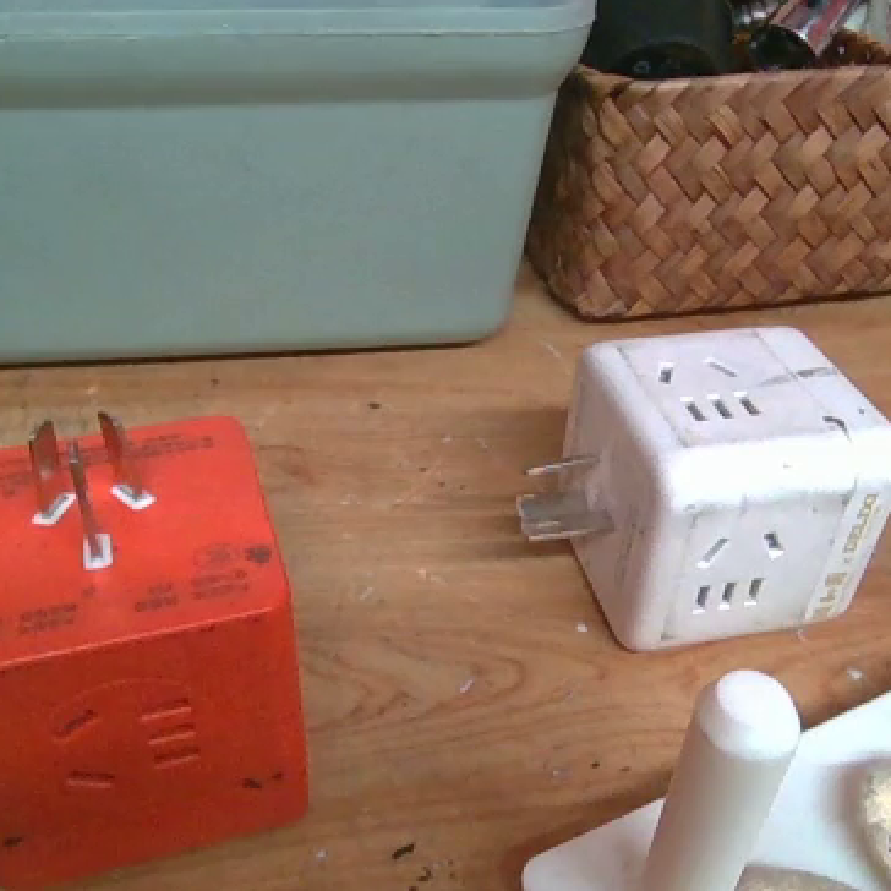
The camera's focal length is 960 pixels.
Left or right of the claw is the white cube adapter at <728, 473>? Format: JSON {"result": "right"}
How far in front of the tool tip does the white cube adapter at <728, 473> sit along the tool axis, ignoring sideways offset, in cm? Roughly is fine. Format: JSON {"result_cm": 10}
